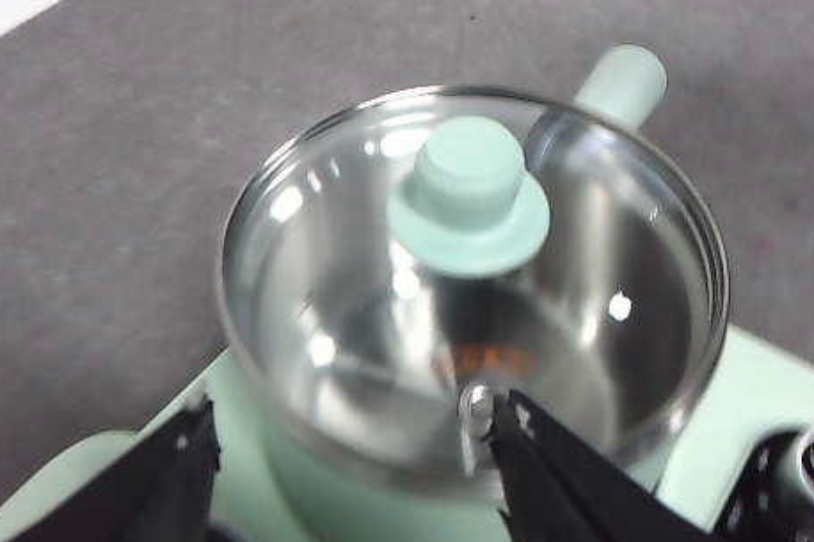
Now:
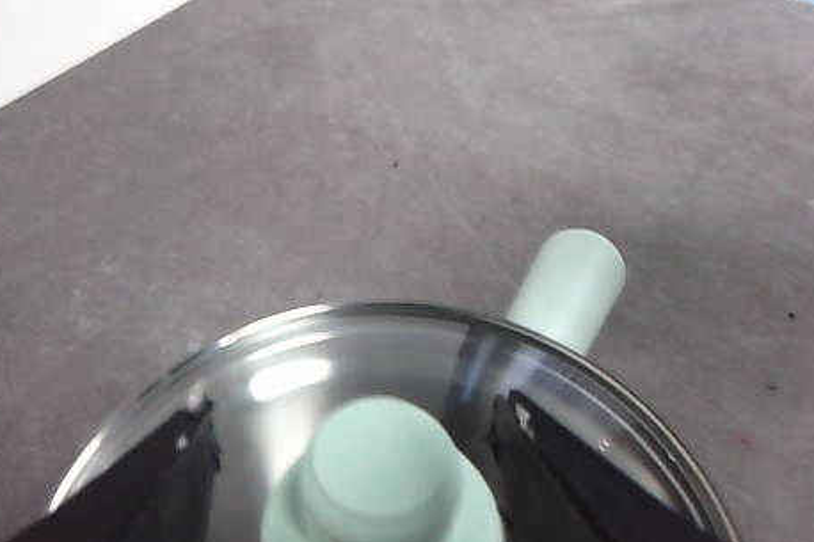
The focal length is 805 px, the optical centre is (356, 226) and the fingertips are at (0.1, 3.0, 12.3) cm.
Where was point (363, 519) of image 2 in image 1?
[460, 181]
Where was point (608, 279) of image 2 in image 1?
[652, 83]
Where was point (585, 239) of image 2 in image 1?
[636, 54]
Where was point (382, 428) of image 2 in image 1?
[475, 133]
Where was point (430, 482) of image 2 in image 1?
[507, 164]
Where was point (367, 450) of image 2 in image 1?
[465, 143]
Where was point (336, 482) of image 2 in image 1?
[444, 159]
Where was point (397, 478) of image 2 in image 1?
[484, 158]
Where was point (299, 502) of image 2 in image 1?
[413, 187]
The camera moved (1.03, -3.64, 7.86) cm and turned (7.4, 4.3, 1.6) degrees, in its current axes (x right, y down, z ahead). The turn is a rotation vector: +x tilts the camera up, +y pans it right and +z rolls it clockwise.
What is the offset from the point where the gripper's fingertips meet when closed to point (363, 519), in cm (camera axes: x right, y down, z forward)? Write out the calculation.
Match in image 1: (460, 181)
Lens distortion: small
Corrected for the turn = (460, 181) rotated by (-7.4, -4.3, -1.6) degrees = (399, 283)
Disparity in y = 283 - 519 = -236 px
Pixels from centre = 283 - 226 = 57 px
Depth = (focal length * move down - pixels from centre * move ahead) / disparity = (805 * (-3.64) - 57 * 7.86) / (-236) = (-2930.2 - 448.02) / (-236) = -3378.22 / (-236) = 14.3 cm
Right of the camera = (x - centre x) * depth / focal length = (363 - 356) * 14.3 / 805 = 0.1 cm
Down from the camera = (y - centre y) * depth / focal length = (519 - 226) * 14.3 / 805 = 5.2 cm
From the fingertips = (right, down, depth) - fingertips = (0.1, 5.2, 14.3) - (0.1, 3.0, 12.3) = (0.0, 2.2, 2.0) cm
If I closed now, would that point be between the fingertips? no
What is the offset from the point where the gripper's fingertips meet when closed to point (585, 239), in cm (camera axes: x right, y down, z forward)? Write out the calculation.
Match in image 1: (636, 54)
Lens distortion: small
Corrected for the turn = (636, 54) rotated by (-7.4, -4.3, -1.6) degrees = (562, 156)
Disparity in y = 156 - 239 = -83 px
Pixels from centre = 156 - 226 = -70 px
Depth = (focal length * move down - pixels from centre * move ahead) / disparity = (805 * (-3.64) - (-70) * 7.86) / (-83) = (-2930.2 - (-550.2)) / (-83) = -2380 / (-83) = 28.7 cm
Right of the camera = (x - centre x) * depth / focal length = (585 - 356) * 28.7 / 805 = 8.2 cm
Down from the camera = (y - centre y) * depth / focal length = (239 - 226) * 28.7 / 805 = 0.5 cm
From the fingertips = (right, down, depth) - fingertips = (8.2, 0.5, 28.7) - (0.1, 3.0, 12.3) = (8.1, -2.5, 16.4) cm
If I closed now, would that point be between the fingertips? no
